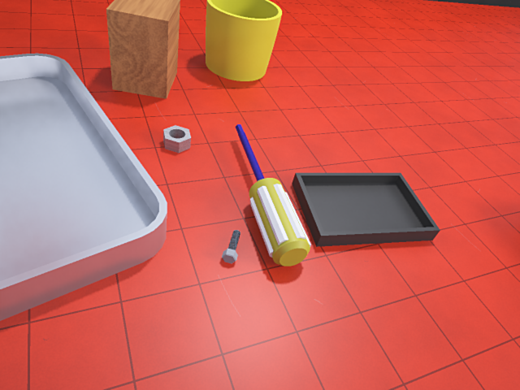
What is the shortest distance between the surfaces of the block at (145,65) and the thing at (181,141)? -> 0.056 m
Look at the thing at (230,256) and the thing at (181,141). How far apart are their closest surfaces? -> 0.088 m
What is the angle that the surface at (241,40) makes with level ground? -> 87°
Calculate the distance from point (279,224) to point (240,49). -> 0.214 m
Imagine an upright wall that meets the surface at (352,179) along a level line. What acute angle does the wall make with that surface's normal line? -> 84°
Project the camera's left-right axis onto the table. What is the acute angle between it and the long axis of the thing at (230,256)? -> 80°
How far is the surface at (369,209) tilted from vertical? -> 90°
